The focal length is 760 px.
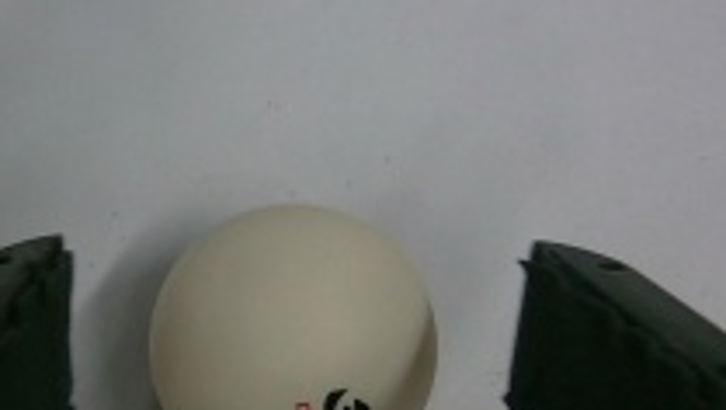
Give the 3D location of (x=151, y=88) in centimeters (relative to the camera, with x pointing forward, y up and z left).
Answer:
(12.8, 2.0, 3.7)

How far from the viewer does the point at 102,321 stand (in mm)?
117

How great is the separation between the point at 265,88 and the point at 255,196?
20 millimetres

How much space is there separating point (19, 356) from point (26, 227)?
0.05 m

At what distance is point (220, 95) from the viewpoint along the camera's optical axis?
0.432 feet

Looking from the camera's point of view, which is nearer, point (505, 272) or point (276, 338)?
point (276, 338)

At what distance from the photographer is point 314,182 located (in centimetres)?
13.3

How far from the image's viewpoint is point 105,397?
11.4 centimetres

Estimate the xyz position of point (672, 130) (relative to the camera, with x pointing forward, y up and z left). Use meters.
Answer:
(0.158, 0.014, -0.058)

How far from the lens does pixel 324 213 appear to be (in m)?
0.10

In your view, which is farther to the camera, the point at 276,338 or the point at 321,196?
the point at 321,196

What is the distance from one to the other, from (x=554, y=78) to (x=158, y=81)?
0.07m

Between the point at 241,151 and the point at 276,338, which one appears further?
the point at 241,151

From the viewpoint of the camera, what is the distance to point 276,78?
13.6 cm

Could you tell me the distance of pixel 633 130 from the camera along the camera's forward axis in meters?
0.15

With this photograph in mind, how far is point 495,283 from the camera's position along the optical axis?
13.9 centimetres

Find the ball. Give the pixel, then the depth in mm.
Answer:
(290,349), 87 mm
